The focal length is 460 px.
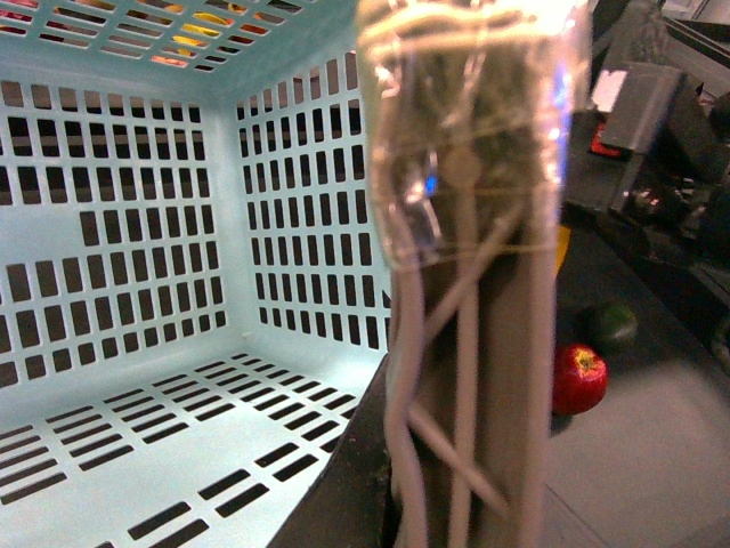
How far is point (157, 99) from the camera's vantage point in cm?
28.6

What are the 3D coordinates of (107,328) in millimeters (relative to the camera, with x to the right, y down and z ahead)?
(-165, 31, 292)

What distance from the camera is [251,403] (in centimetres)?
28.0

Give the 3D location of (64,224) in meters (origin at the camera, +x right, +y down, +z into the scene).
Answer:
(-0.179, -0.033, 0.269)

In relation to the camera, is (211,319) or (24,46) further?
(211,319)

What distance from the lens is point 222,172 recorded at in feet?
1.034

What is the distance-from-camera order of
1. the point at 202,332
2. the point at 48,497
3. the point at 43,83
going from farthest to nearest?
the point at 202,332 > the point at 43,83 > the point at 48,497

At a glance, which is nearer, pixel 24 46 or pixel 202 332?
pixel 24 46

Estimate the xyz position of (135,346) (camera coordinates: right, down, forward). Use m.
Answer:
(-0.154, 0.044, 0.304)

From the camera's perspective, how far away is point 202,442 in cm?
24.0

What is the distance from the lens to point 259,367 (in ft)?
1.044

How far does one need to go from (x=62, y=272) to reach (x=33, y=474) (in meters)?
0.114

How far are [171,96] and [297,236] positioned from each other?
0.119 meters

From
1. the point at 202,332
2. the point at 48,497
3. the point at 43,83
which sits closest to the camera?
the point at 48,497

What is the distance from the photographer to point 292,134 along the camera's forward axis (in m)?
0.281

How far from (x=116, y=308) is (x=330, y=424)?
0.160 m

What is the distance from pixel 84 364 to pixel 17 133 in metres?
0.168

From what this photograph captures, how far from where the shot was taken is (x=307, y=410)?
0.258 m

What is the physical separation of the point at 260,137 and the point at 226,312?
0.131 metres

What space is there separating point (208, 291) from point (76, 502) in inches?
6.48

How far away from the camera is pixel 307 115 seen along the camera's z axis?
0.269m

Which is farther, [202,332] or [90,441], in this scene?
[202,332]

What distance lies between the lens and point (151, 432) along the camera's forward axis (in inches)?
9.72
